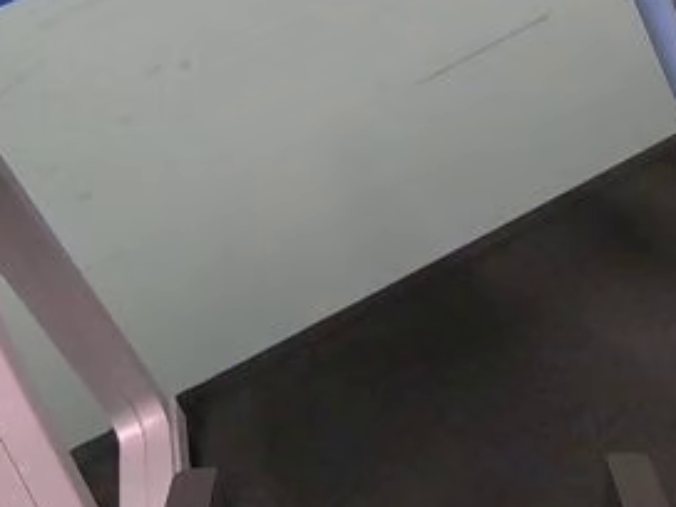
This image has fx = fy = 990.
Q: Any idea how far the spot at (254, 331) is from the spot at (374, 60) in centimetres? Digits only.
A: 21.5
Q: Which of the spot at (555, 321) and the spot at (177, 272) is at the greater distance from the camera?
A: spot at (177, 272)
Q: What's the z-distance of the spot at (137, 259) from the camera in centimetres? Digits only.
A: 69.5
